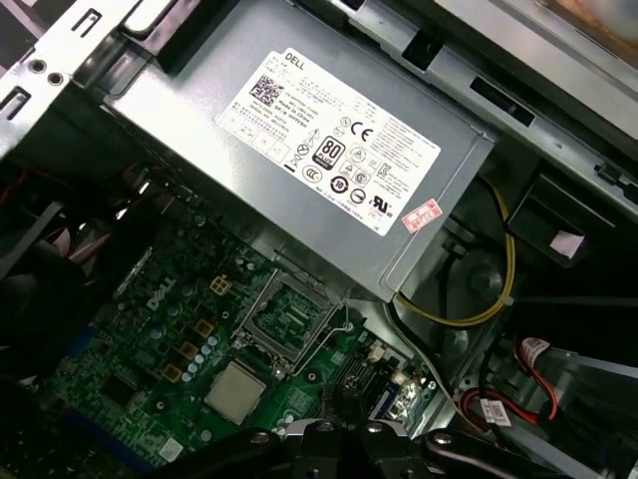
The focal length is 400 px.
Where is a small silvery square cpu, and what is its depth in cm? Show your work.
Position in the image: (234, 389)
Edge pixels: (219, 414), (252, 371)
Apparent size = √((252 - 219)² + (414 - 371)²) = 54 px
Physical size ≈ 3.6 cm
Depth = focal length × physical size / apparent size = 400 × 3.6 / 54 = 26.7 cm
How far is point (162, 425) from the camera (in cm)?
26.9
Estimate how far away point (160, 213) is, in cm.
26.0
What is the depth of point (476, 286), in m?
0.303
